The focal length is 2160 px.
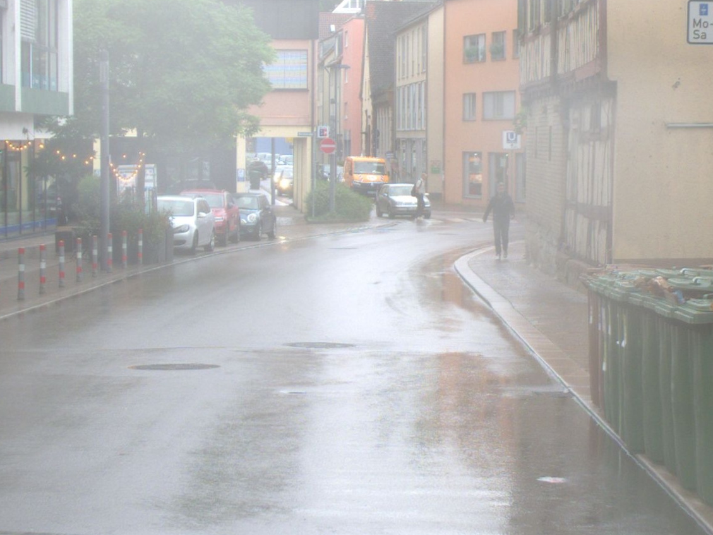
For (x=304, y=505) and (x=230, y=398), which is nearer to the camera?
(x=304, y=505)

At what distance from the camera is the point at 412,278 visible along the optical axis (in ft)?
50.3

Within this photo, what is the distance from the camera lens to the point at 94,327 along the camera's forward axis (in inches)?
1556

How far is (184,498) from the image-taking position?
11338mm

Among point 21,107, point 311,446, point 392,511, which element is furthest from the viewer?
point 21,107

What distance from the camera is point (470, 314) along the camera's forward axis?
1537cm

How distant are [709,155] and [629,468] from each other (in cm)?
1571

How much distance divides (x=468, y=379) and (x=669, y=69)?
611 inches

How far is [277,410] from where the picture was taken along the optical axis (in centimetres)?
1597

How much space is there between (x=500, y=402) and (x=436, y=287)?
92 cm

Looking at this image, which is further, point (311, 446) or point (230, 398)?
point (230, 398)

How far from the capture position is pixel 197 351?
22294mm

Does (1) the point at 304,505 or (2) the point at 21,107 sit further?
(2) the point at 21,107

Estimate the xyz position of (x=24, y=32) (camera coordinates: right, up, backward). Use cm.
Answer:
(-636, 446, -4125)

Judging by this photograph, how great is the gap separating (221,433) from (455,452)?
1760mm

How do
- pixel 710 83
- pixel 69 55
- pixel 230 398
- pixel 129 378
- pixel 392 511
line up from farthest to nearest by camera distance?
pixel 69 55
pixel 710 83
pixel 129 378
pixel 230 398
pixel 392 511

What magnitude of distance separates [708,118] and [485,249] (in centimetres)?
1538

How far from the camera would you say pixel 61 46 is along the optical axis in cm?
4584

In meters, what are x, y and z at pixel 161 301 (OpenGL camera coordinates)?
(-4.36, -0.76, -48.34)

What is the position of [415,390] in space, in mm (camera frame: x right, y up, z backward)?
(510, -1054, -18812)

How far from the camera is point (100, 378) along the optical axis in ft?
63.1

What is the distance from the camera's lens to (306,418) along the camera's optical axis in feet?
52.4

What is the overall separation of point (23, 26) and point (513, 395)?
90.4 feet
